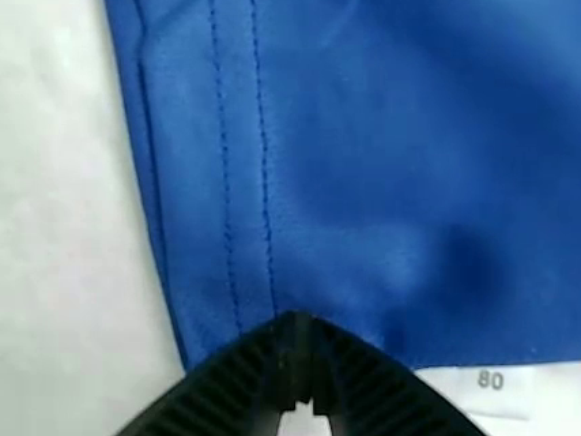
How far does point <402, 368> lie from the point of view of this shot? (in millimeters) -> 105 millimeters or so.
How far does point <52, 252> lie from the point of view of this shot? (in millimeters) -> 133 millimeters or so.
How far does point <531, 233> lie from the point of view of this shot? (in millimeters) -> 117 millimeters or so.
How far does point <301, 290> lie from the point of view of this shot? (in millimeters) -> 123 millimeters or so.
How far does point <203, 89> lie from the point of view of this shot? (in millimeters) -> 123 millimeters or so.
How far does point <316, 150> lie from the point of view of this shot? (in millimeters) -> 121 millimeters or so.
